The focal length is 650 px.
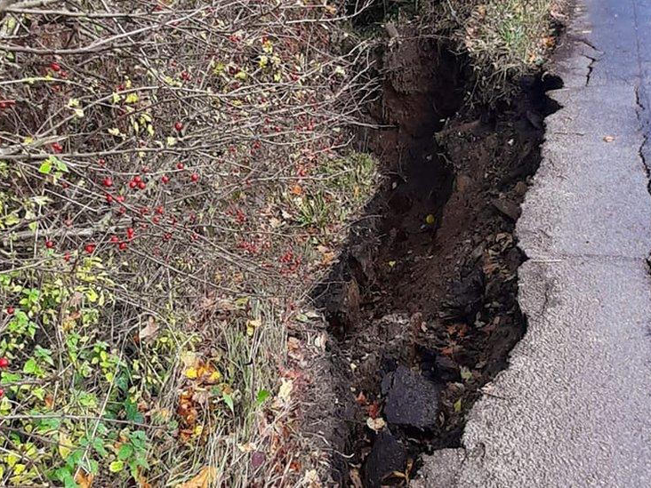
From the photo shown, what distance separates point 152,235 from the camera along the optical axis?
253 centimetres

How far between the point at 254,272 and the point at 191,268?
29 centimetres

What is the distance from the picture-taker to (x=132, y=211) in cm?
217

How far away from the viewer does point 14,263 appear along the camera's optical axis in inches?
85.1

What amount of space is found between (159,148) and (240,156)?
1246 millimetres

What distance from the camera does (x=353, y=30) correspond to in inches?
248

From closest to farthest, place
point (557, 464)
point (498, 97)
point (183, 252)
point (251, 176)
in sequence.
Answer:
point (557, 464)
point (183, 252)
point (251, 176)
point (498, 97)

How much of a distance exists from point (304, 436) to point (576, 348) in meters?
1.20

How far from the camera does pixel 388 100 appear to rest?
6059 millimetres

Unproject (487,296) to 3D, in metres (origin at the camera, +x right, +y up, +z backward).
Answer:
(0.84, -0.27, -3.41)

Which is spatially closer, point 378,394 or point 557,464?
point 557,464

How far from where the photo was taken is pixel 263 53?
376cm

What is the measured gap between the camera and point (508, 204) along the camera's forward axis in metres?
3.91

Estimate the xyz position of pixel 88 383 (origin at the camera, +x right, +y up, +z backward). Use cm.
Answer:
(-87, -51, -236)

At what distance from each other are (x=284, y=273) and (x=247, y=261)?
0.72 meters

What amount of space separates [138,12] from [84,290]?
0.98 meters

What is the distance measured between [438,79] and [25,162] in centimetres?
458

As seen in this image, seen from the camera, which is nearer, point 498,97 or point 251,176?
point 251,176

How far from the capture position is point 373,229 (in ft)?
16.6

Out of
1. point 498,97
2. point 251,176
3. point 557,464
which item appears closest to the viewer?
point 557,464

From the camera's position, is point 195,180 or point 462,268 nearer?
point 195,180

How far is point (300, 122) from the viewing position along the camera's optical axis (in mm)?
3976

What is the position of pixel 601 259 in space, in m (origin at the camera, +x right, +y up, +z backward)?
(1.34, -0.07, -3.24)
